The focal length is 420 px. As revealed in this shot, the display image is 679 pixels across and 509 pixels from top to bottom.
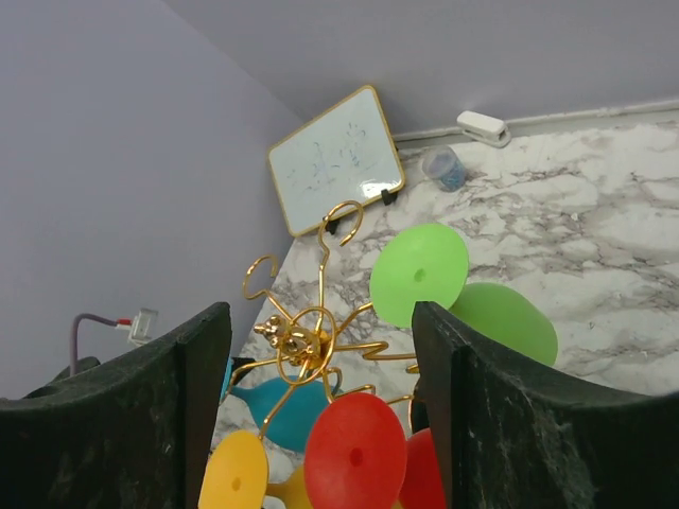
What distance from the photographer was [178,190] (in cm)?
82.5

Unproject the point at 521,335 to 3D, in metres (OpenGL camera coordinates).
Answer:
(0.137, -0.060, -0.316)

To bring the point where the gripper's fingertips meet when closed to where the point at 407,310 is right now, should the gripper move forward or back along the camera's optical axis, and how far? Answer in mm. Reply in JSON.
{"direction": "forward", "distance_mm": 120}

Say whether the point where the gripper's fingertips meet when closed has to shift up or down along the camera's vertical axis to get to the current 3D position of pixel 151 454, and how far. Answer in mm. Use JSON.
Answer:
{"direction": "down", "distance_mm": 22}

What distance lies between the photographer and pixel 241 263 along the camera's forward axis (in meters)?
0.929

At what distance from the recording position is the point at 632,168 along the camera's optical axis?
20.63 inches

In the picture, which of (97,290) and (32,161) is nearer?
(32,161)

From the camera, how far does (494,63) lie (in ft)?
2.000

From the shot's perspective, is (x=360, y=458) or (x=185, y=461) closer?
(x=185, y=461)

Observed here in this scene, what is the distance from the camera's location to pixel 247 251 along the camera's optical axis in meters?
0.938

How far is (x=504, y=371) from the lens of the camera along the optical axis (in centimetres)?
8.3

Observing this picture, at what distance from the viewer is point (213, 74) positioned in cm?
84.8

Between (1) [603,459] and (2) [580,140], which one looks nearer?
(1) [603,459]

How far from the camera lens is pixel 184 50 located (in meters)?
0.806

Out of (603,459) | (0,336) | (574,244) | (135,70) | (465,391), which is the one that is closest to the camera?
(603,459)

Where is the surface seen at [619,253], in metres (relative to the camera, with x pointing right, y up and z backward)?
(0.329, 0.003, -0.489)

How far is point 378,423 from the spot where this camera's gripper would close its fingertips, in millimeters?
125

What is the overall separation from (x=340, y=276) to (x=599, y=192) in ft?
1.468

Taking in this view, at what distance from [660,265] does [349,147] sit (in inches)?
21.39

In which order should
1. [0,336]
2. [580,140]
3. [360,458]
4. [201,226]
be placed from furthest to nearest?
[201,226] > [0,336] > [580,140] > [360,458]

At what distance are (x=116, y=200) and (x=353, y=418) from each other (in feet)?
2.232

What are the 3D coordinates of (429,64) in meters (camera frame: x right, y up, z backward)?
(0.141, 0.310, -0.668)

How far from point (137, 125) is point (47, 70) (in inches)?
5.96

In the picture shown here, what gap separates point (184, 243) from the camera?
0.843m

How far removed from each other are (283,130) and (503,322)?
0.784 meters

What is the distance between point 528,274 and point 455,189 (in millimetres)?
212

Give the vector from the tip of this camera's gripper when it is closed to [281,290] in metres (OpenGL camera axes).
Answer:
(-0.123, -0.055, -0.760)
